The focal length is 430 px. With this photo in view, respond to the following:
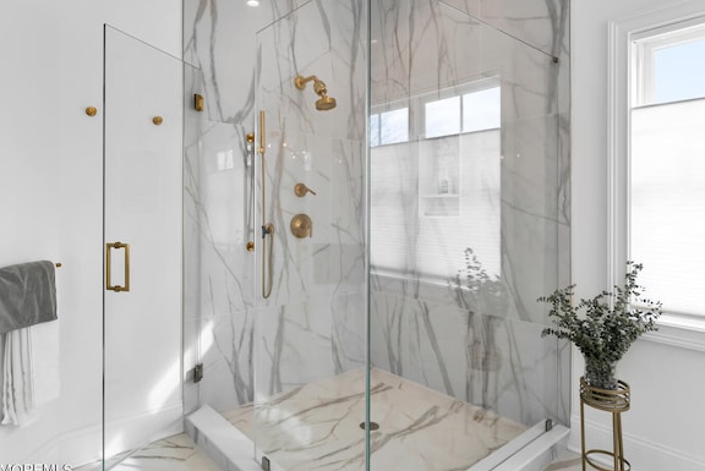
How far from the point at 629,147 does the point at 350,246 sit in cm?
143

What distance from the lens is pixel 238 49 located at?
2546 millimetres

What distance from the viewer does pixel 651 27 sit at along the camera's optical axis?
1954 mm

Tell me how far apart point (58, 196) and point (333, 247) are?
1324 millimetres

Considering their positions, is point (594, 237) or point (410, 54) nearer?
point (410, 54)

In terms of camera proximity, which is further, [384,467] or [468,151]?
[468,151]

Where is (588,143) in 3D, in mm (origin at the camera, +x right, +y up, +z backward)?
(1163, 454, -2178)

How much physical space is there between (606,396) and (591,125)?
1259 mm

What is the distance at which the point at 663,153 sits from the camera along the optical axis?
195cm

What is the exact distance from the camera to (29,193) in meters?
1.82

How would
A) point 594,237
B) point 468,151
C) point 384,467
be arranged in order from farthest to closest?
1. point 594,237
2. point 468,151
3. point 384,467

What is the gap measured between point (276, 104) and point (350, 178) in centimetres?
51

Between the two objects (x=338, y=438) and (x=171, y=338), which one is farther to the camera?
(x=171, y=338)

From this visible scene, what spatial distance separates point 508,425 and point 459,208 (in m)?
1.09

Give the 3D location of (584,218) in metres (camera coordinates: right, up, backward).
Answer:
(1.16, 0.09, -2.21)

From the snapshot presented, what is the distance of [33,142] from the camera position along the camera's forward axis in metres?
1.83

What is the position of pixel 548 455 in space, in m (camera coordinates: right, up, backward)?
(0.94, -1.06, -2.12)

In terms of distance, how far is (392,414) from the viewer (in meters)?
1.64

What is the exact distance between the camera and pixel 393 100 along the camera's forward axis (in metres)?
1.56

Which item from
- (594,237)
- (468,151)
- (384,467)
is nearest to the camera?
(384,467)

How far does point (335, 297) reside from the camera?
1.62 metres

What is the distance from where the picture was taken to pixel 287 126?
1724 millimetres

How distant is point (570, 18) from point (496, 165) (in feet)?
3.12
